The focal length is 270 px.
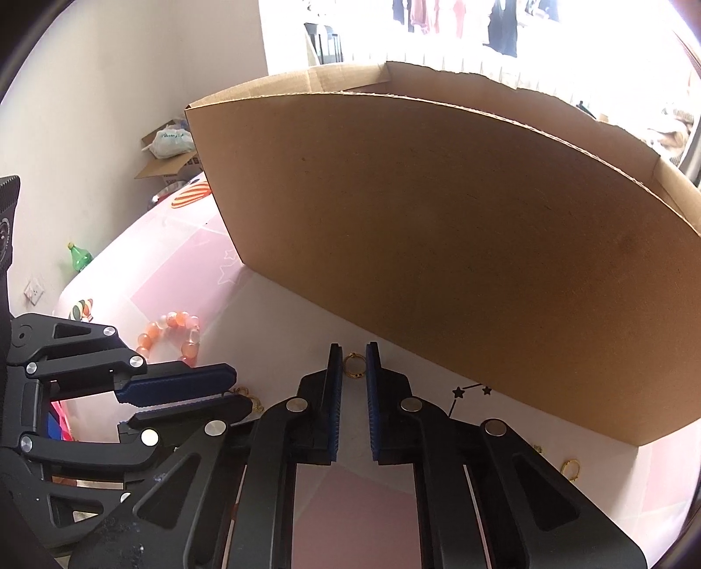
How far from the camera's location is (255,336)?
15.1 cm

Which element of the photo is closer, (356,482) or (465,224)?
(465,224)

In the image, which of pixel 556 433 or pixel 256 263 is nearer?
pixel 556 433

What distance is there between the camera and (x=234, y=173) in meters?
0.111

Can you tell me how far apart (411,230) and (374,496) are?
0.114m

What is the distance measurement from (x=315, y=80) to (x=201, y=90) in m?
1.250

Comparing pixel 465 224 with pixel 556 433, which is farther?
pixel 556 433

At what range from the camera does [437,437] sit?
66 millimetres

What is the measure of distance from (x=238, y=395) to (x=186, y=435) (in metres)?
0.032

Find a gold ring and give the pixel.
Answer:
[353,364]

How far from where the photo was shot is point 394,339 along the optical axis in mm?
141

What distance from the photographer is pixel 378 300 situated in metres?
0.122

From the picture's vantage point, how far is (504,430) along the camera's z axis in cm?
6.9

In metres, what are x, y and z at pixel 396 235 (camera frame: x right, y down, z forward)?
(0.013, -0.017, 0.088)

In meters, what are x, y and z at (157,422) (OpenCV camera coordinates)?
(-0.080, 0.053, 0.075)

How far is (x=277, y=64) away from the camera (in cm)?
75.9

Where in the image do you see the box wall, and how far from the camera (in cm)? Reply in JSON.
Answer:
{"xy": [438, 262], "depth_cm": 8.6}

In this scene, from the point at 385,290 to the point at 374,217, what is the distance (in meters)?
0.037

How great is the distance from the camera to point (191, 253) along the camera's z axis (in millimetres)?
205
